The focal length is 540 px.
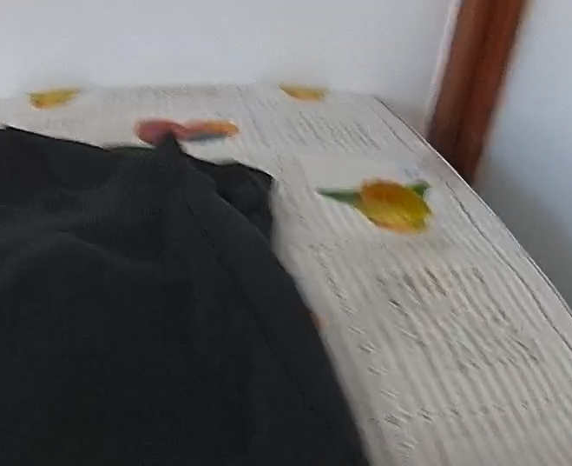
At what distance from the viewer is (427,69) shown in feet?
2.099

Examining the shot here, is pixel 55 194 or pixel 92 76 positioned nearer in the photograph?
pixel 55 194

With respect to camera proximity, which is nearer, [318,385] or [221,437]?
[221,437]

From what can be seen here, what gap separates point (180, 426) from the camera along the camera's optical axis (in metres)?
0.172

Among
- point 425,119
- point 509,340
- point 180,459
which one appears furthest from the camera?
point 425,119

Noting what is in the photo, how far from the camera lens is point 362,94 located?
620mm

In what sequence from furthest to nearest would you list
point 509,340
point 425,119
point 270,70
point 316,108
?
point 425,119
point 270,70
point 316,108
point 509,340

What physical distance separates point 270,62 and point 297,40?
0.039 meters

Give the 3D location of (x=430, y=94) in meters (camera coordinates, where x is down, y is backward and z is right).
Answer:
(-0.185, -0.660, 0.180)

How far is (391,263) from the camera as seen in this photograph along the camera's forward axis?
0.962 ft

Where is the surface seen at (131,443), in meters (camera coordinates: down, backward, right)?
(0.068, -0.162, -0.052)

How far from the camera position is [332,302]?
257 millimetres

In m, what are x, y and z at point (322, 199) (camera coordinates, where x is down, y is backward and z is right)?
(-0.022, -0.348, 0.023)

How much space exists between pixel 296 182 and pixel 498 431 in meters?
0.219

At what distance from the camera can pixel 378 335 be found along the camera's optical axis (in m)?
0.241

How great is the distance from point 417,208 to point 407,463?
0.207 m

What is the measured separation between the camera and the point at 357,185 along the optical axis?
1.229 ft

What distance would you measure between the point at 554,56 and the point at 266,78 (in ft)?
1.051

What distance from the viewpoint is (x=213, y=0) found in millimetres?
537

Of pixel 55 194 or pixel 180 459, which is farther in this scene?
pixel 55 194

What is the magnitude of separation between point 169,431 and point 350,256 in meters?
0.156

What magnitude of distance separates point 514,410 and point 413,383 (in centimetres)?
4.8

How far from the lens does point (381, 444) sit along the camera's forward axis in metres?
0.189
